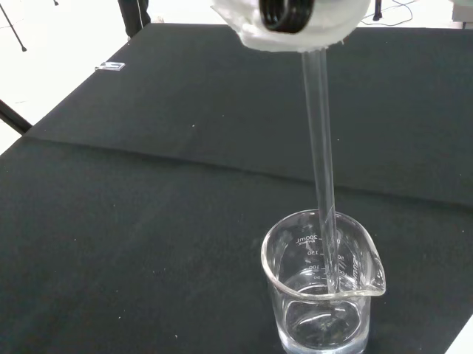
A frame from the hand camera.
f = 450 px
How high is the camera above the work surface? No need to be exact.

32 centimeters

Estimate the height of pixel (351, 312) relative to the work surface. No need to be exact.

6 centimeters

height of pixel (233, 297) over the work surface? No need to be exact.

0 centimeters

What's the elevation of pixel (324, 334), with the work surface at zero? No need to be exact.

5 centimeters

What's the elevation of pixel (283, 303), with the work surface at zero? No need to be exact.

8 centimeters

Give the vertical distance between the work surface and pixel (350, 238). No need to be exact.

8 centimeters

